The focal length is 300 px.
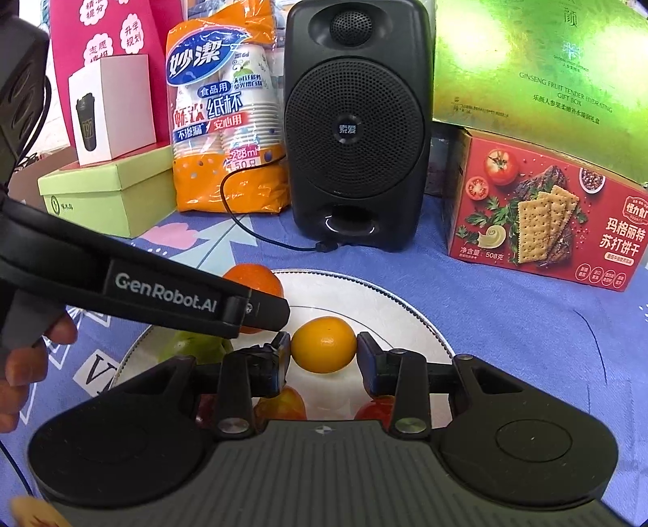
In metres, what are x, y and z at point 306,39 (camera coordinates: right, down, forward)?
(-0.014, -0.176, 0.191)

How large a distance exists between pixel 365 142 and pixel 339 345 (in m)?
0.159

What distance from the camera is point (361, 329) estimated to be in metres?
0.189

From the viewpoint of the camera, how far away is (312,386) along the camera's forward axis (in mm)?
162

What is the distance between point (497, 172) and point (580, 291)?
5.63 inches

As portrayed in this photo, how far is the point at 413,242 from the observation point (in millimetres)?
276

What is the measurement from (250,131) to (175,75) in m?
0.120

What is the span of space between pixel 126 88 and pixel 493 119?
1.431 feet

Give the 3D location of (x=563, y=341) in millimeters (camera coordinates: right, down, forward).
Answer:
(179, 58, 168)

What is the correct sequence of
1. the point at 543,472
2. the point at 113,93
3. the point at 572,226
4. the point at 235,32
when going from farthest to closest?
the point at 113,93, the point at 235,32, the point at 572,226, the point at 543,472

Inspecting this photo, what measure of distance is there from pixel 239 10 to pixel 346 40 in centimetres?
18.9

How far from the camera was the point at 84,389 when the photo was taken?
149 millimetres

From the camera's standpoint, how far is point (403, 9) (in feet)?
0.512

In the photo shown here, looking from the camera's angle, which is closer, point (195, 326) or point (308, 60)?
point (195, 326)

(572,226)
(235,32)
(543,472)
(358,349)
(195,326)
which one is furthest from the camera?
(235,32)

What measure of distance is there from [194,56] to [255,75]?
78 mm

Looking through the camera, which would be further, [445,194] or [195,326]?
[445,194]

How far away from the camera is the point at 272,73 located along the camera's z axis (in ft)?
0.959

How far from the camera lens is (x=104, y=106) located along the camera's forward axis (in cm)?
26.6

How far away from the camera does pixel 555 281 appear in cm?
21.7

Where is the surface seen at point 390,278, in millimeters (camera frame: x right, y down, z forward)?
(53, 12, 238)

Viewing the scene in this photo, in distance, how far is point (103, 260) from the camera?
61 mm

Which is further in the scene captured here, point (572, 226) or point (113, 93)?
point (113, 93)
